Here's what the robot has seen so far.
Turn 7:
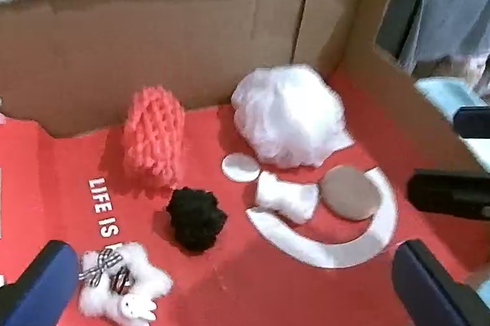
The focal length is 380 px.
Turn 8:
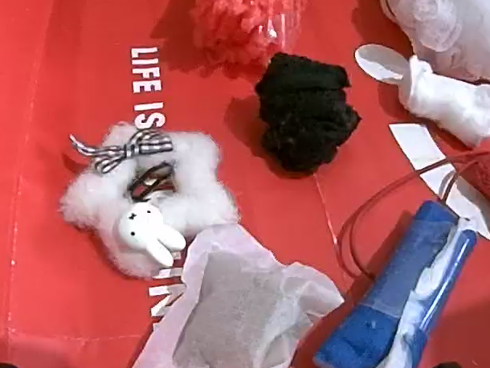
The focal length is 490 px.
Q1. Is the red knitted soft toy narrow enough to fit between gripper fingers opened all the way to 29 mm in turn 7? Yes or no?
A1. No

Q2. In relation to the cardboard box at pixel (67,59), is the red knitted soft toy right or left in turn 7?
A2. Right

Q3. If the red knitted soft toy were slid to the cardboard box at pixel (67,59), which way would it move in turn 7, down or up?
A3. Up

